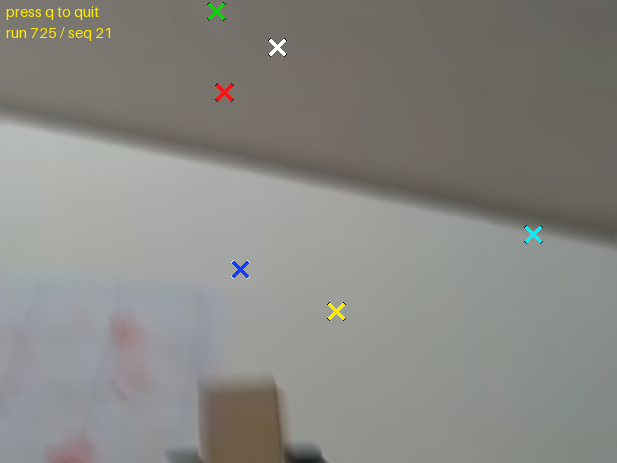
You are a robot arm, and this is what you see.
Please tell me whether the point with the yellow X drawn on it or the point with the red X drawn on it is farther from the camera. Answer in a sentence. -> Of the point with the yellow X drawn on it and the point with the red X drawn on it, the camera is farther from the point with the red X drawn on it.
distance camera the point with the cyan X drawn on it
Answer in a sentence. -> The camera is separated from the point with the cyan X drawn on it by 423 mm.
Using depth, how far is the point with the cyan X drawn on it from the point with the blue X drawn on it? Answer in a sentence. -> From the point with the cyan X drawn on it to the point with the blue X drawn on it it is 152 mm.
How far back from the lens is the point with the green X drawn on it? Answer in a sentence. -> The camera depth at the point with the green X drawn on it is 409 mm.
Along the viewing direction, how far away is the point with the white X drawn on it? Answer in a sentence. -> The depth of the point with the white X drawn on it is 413 mm.
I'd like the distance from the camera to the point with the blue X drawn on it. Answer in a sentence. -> Relative to the camera, the point with the blue X drawn on it sits at a depth of 388 mm.
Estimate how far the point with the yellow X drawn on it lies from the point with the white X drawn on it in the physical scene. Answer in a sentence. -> The estimated distance from the point with the yellow X drawn on it to the point with the white X drawn on it is 140 mm.
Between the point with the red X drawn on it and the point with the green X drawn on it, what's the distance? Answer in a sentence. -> The estimated distance from the point with the green X drawn on it to the point with the red X drawn on it is 45 mm.
